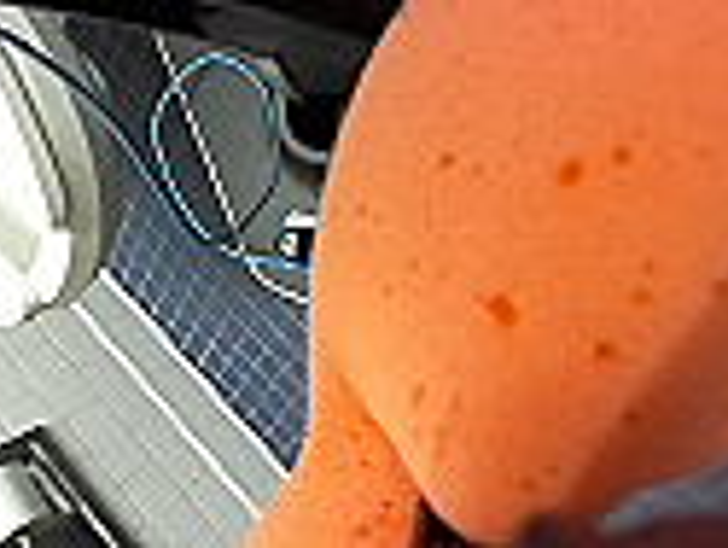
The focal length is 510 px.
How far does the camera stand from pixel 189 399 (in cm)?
104.1

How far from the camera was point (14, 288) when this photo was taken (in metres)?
0.571

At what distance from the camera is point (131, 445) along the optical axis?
93.9cm

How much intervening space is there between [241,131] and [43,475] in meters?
0.725

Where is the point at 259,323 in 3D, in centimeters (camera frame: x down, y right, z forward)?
(9.1, -19.0, 93.7)

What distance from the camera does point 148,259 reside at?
1044 mm

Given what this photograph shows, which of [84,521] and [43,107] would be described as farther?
[84,521]

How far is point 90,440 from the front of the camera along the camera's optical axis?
91.7 cm

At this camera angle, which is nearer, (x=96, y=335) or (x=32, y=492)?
(x=32, y=492)

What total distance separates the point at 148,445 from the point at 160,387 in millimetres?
123

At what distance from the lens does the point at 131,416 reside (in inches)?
38.37

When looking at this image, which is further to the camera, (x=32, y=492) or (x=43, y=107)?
(x=32, y=492)

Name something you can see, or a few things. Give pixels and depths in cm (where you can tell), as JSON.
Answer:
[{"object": "sponge", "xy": [562, 265]}, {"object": "blue-tiled floor", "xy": [200, 335], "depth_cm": 103.4}, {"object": "looped cable", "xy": [218, 160]}]

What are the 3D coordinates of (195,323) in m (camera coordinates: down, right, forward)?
(0.099, -0.337, 1.030)

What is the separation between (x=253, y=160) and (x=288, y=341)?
0.488m

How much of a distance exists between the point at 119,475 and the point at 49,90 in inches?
26.82

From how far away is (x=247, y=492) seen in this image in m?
0.971

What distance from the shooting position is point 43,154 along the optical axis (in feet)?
1.578
